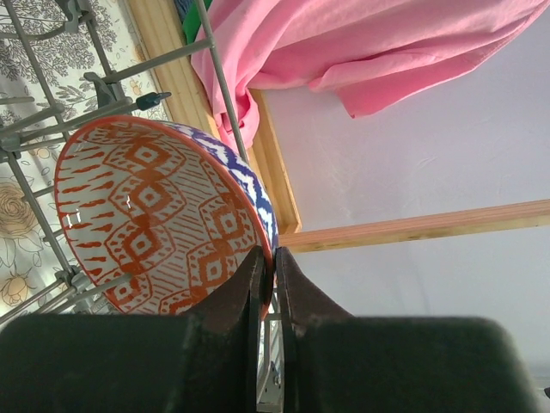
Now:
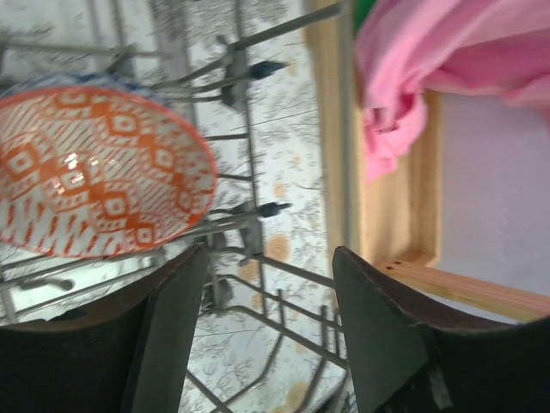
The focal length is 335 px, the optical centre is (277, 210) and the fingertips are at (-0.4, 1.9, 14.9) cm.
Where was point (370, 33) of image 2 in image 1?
[203, 50]
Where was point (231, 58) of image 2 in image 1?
[107, 91]
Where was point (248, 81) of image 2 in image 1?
[130, 110]
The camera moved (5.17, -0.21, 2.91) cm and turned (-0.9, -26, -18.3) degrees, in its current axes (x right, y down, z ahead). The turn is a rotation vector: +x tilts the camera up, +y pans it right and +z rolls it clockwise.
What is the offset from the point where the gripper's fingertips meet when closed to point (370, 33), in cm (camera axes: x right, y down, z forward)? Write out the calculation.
Match in image 1: (203, 50)
Lens distortion: small
Corrected for the turn = (203, 50) rotated by (0.9, 26, 18.3) degrees = (414, 46)
Disparity in x = 414 - 370 = 44 px
Pixels from centre = 414 - 277 = 137 px
Depth = (focal length · move right - pixels from centre · move ahead) / disparity = (335 · 5.17 - 137 · 2.91) / 44 = (1731.95 - 398.67) / 44 = 1333.28 / 44 = 30.3 cm
Right of the camera ≈ 8.6 cm
Down from the camera ≈ -16.3 cm
From the fingertips = (right, down, depth) - fingertips = (8.6, -16.3, 30.3) - (-0.4, 1.9, 14.9) = (9.0, -18.2, 15.4) cm
Would closing now pinch that exact spot? no
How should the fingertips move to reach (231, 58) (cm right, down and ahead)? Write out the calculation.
Match in image 1: (107, 91)
Lens distortion: small
Corrected for the turn = (107, 91) rotated by (0.9, 26, 18.3) degrees = (310, 75)
Disparity in x = 310 - 231 = 79 px
Pixels from centre = 310 - 277 = 33 px
Depth = (focal length · move right - pixels from centre · move ahead) / disparity = (335 · 5.17 - 33 · 2.91) / 79 = (1731.95 - 96.03) / 79 = 1635.92 / 79 = 20.7 cm
Right of the camera ≈ -2.8 cm
Down from the camera ≈ -9.5 cm
From the fingertips = (right, down, depth) - fingertips = (-2.8, -9.5, 20.7) - (-0.4, 1.9, 14.9) = (-2.4, -11.4, 5.8) cm
Would closing now pinch that exact spot? no
